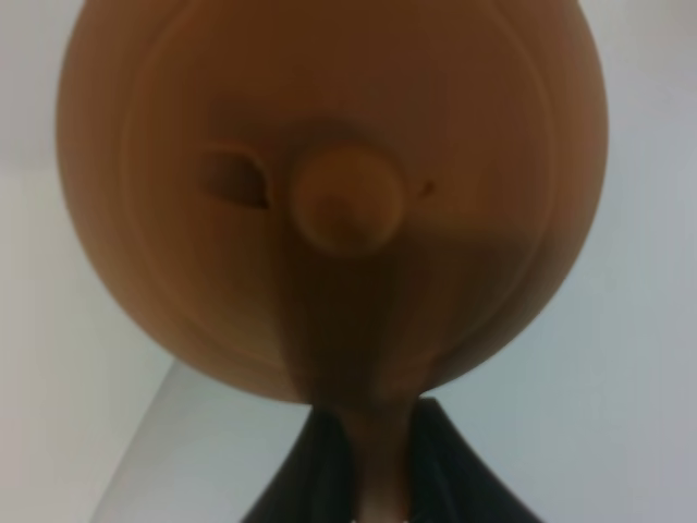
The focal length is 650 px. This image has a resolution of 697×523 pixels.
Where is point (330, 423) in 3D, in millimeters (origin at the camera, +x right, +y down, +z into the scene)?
(-3, 25, 105)

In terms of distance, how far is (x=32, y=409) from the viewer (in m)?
0.32

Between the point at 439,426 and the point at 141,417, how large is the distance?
1.057 ft

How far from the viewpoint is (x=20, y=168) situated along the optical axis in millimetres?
222

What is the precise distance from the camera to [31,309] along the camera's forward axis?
26.8 cm

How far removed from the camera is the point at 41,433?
1.101 feet

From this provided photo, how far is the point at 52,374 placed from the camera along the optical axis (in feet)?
1.01

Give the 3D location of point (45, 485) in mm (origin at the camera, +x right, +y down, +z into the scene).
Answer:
(-166, 121, 366)

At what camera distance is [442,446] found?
0.10m

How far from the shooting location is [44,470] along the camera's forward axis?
357 mm

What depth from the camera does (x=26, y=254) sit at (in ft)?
0.81

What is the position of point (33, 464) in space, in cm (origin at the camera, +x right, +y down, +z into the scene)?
(-16.4, 10.4, 34.7)

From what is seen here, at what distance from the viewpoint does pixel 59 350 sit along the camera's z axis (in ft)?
0.98
